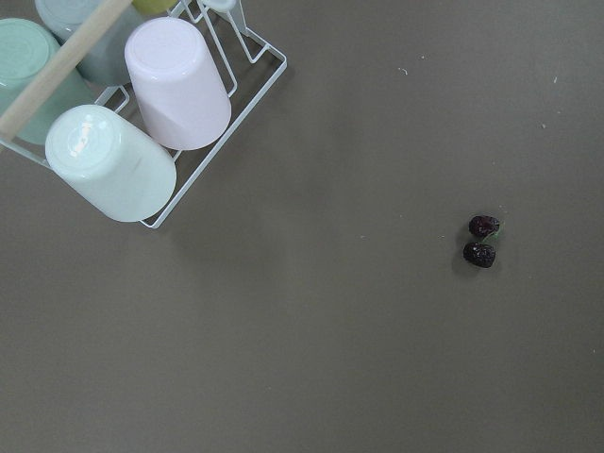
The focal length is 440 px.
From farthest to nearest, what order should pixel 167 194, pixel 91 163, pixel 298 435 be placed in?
1. pixel 298 435
2. pixel 167 194
3. pixel 91 163

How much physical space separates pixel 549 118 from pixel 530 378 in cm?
27.3

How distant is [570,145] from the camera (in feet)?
1.530

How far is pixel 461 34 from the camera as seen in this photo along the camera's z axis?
0.480 m

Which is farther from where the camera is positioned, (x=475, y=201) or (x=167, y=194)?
(x=475, y=201)

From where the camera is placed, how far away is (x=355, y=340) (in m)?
0.440

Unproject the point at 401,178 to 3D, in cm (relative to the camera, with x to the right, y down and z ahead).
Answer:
(10.4, -5.3, 46.0)

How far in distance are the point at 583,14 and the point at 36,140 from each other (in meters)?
0.569

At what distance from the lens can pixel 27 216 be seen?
45.1 centimetres

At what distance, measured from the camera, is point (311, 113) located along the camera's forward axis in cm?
46.8

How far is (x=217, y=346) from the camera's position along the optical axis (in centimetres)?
43.8

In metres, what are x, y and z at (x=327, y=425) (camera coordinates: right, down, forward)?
(0.024, 0.192, 0.429)

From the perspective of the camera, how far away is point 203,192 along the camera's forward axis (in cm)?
45.6

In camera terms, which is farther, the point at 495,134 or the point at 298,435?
the point at 495,134

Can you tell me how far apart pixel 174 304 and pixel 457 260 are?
11.47 inches

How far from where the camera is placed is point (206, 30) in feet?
1.567

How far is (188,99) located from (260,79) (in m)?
0.163

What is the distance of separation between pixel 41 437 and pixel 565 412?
0.516m

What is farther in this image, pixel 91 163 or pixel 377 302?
pixel 377 302

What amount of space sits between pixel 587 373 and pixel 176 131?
45.4 cm

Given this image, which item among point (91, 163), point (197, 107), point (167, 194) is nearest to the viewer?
point (91, 163)

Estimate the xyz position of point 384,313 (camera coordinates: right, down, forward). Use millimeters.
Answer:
(83, 86, 443)

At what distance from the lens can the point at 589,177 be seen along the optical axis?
1.517 ft
